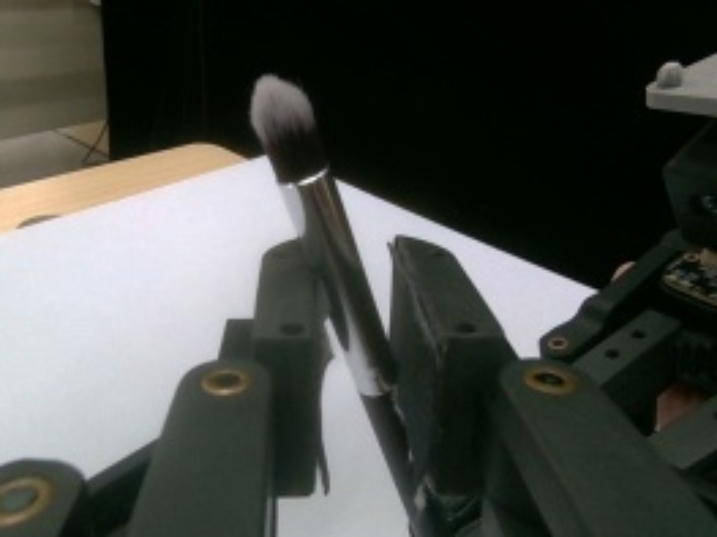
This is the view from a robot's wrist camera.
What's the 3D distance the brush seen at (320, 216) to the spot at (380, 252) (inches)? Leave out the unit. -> 15.5
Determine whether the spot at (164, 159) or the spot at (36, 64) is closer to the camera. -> spot at (164, 159)
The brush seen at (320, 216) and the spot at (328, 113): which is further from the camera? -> spot at (328, 113)
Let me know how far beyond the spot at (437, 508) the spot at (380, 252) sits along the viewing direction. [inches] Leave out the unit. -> 13.9
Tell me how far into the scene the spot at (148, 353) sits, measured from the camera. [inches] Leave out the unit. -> 12.6
